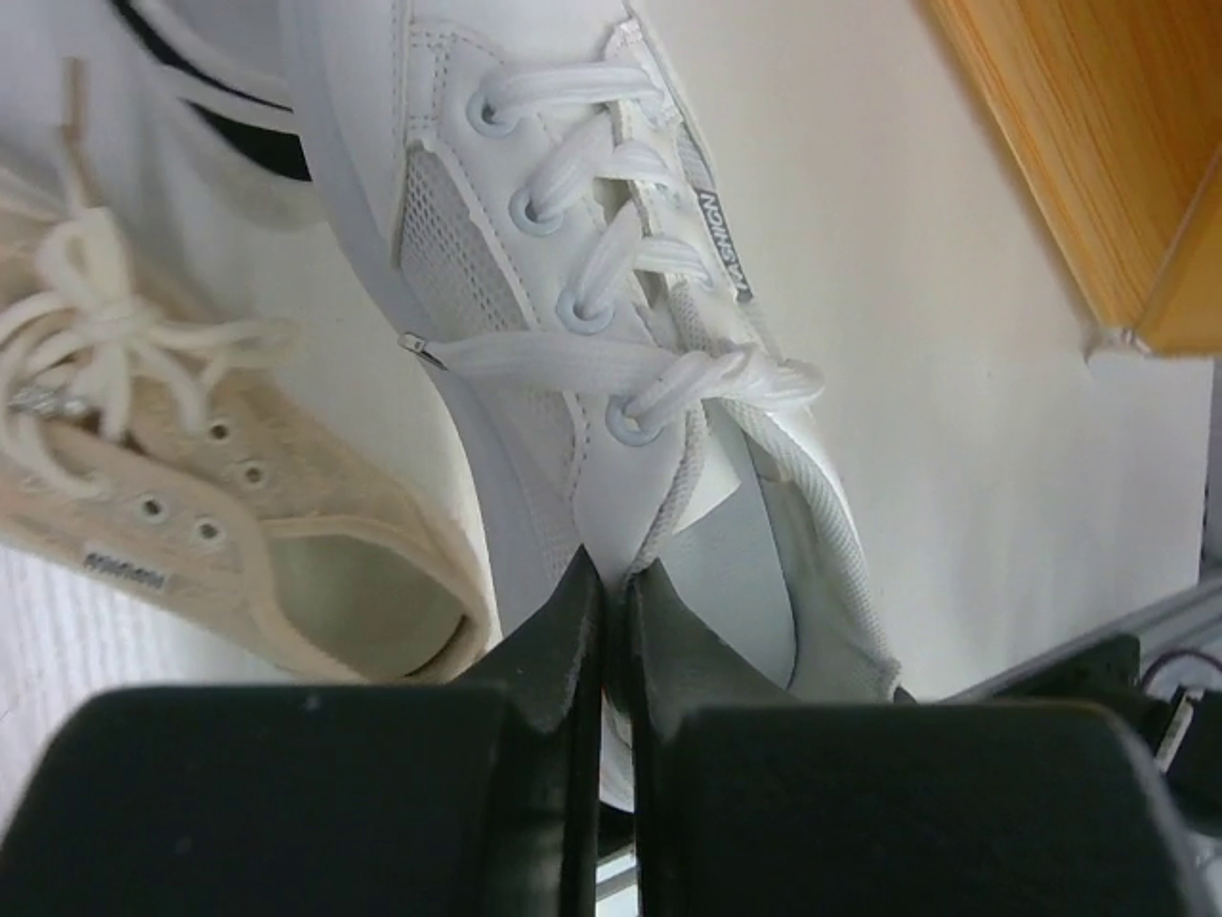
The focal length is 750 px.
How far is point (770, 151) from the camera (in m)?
0.382
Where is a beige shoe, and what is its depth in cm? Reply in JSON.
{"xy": [163, 472], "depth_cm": 20.4}
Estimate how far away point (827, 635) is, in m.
0.168
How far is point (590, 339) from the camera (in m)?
0.131
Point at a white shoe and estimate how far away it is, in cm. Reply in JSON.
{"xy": [510, 167], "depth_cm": 13.9}
